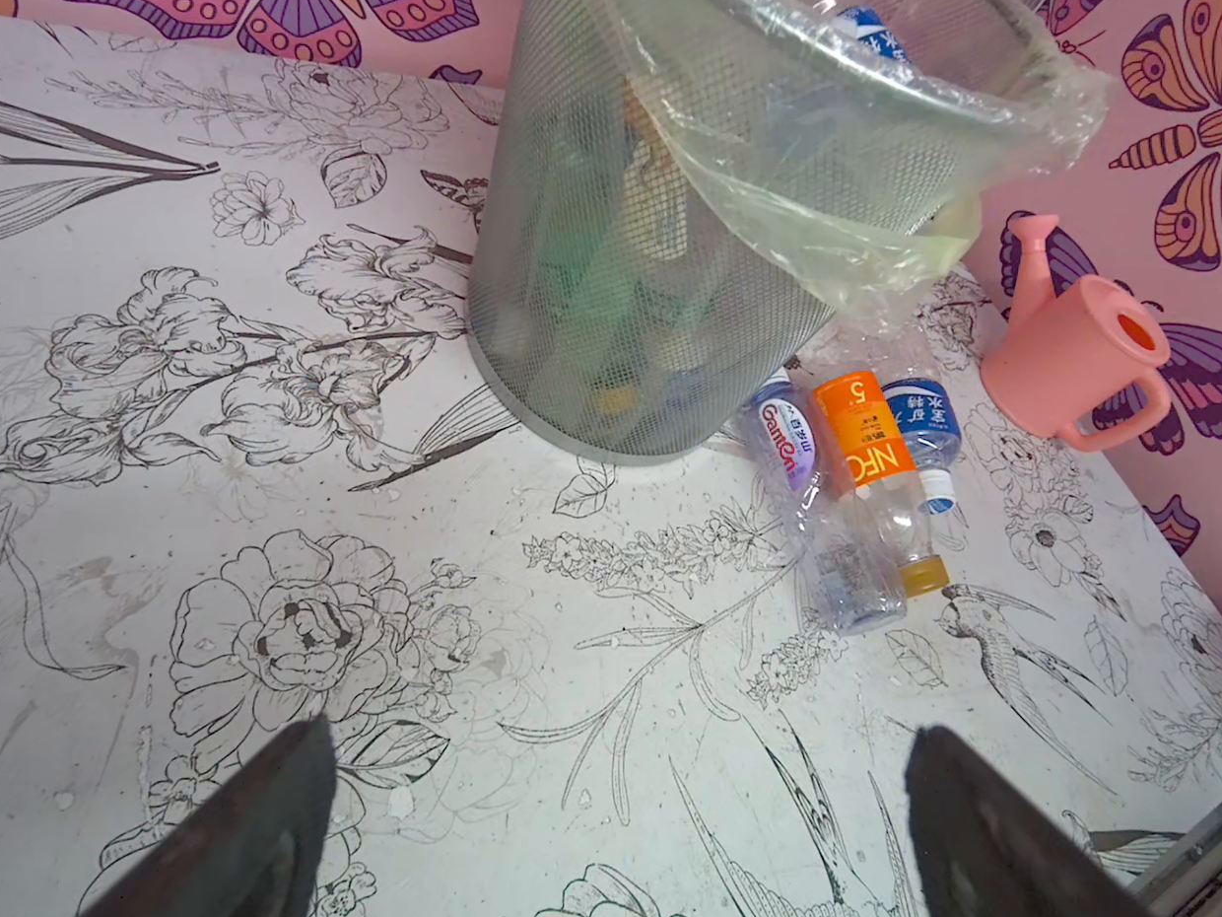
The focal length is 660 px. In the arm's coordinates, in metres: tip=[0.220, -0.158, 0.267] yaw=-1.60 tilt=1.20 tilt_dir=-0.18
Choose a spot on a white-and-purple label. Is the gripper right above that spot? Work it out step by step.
White-and-purple label: at (789, 433)
Spot straight below the gripper: (397, 905)
Error right in the image ≈ 0.204 m
Error up in the image ≈ 0.248 m
Image right, in the arm's axes = (cos(yaw), sin(yaw)) = (cos(-1.60), sin(-1.60)) = (-0.029, -1.000)
Image up, in the arm's axes = (-sin(yaw), cos(yaw)) = (1.000, -0.029)
Move = error right × image right + error up × image up = 0.204 × (-0.029, -1.000) + 0.248 × (1.000, -0.029) = (0.242, -0.211) m
Goal = tip + move = (0.220, -0.158) + (0.242, -0.211) = (0.462, -0.369) m
Length of the move = √(0.242² + (-0.211)²) = 0.321 m
Lined up (within 0.02 m)? 0.321 ≥ 0.02, so no
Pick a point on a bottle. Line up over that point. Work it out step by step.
Bottle: at (862, 425)
Spot straight below the gripper: (397, 905)
Error right in the image ≈ 0.262 m
Error up in the image ≈ 0.264 m
Image right, in the arm's axes = (cos(yaw), sin(yaw)) = (cos(-1.60), sin(-1.60)) = (-0.029, -1.000)
Image up, in the arm's axes = (-sin(yaw), cos(yaw)) = (1.000, -0.029)
Move = error right × image right + error up × image up = 0.262 × (-0.029, -1.000) + 0.264 × (1.000, -0.029) = (0.256, -0.270) m
Goal = tip + move = (0.220, -0.158) + (0.256, -0.270) = (0.476, -0.428) m
Length of the move = √(0.256² + (-0.270)²) = 0.372 m
Lined up already (within 0.02 m)? 0.372 ≥ 0.02, so no
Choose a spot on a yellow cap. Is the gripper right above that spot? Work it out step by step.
Yellow cap: at (921, 577)
Spot straight below the gripper: (397, 905)
Error right in the image ≈ 0.299 m
Error up in the image ≈ 0.170 m
Image right, in the arm's axes = (cos(yaw), sin(yaw)) = (cos(-1.60), sin(-1.60)) = (-0.029, -1.000)
Image up, in the arm's axes = (-sin(yaw), cos(yaw)) = (1.000, -0.029)
Move = error right × image right + error up × image up = 0.299 × (-0.029, -1.000) + 0.170 × (1.000, -0.029) = (0.161, -0.304) m
Goal = tip + move = (0.220, -0.158) + (0.161, -0.304) = (0.381, -0.462) m
Length of the move = √(0.161² + (-0.304)²) = 0.344 m
Lined up (within 0.02 m)? 0.344 ≥ 0.02, so no
